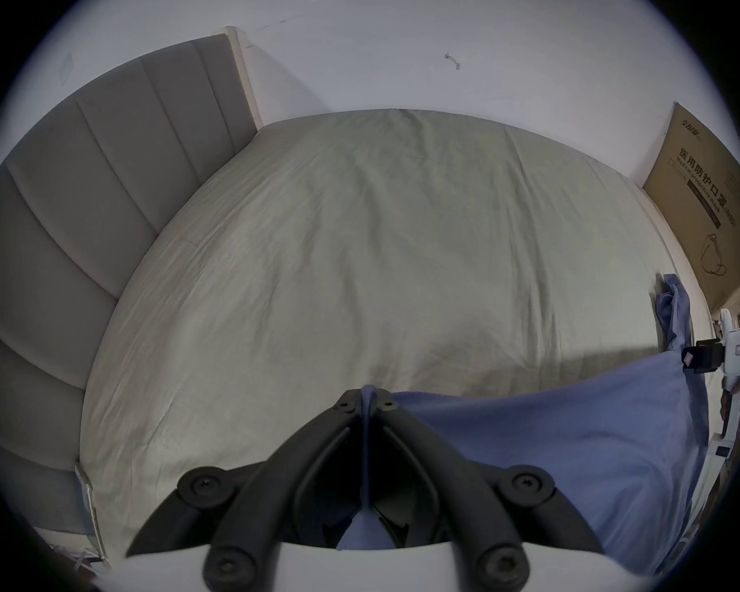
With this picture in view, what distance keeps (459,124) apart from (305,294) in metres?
0.547

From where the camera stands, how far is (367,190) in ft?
0.909

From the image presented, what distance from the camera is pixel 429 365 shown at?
0.534ft

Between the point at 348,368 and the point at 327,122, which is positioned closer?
the point at 348,368

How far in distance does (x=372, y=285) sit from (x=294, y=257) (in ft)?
0.290

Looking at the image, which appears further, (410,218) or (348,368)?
(410,218)

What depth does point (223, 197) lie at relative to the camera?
318 millimetres

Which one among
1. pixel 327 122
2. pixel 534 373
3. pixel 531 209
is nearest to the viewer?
pixel 534 373

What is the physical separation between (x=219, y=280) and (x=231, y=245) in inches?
2.13

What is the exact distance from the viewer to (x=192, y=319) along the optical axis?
7.69 inches

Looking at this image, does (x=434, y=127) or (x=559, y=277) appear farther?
(x=434, y=127)

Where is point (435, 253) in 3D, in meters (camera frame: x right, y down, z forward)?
(0.064, -0.041, 0.216)

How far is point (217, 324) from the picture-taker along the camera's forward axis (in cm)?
19.0

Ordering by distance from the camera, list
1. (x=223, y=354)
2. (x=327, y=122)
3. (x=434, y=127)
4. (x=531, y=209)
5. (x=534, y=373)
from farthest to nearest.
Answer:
(x=327, y=122), (x=434, y=127), (x=531, y=209), (x=223, y=354), (x=534, y=373)

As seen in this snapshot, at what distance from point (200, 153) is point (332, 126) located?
0.310 metres

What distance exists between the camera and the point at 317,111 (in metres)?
0.537

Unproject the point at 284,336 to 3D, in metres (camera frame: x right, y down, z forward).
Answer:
(-0.071, 0.034, 0.181)

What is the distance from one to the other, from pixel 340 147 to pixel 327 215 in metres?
0.211

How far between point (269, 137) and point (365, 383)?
2.017 feet

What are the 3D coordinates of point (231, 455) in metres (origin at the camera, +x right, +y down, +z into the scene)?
(-0.108, 0.125, 0.130)

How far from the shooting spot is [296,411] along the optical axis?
15.0 cm

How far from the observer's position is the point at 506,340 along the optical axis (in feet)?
0.550

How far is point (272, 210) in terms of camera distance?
27.4cm
